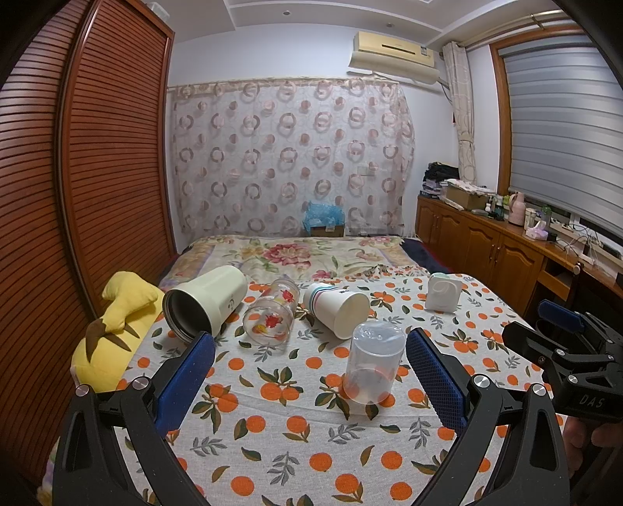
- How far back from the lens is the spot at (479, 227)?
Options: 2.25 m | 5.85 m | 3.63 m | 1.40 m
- 1.40 m
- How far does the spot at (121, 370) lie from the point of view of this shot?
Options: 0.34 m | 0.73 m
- 0.34 m
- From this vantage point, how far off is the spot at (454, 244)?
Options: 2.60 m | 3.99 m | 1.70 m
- 1.70 m
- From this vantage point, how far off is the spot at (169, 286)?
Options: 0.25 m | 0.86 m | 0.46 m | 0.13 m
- 0.86 m
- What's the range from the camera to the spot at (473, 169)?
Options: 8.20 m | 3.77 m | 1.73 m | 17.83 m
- 1.73 m
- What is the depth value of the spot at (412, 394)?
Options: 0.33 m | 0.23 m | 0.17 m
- 0.23 m
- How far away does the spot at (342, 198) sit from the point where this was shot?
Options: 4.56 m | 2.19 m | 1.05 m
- 2.19 m
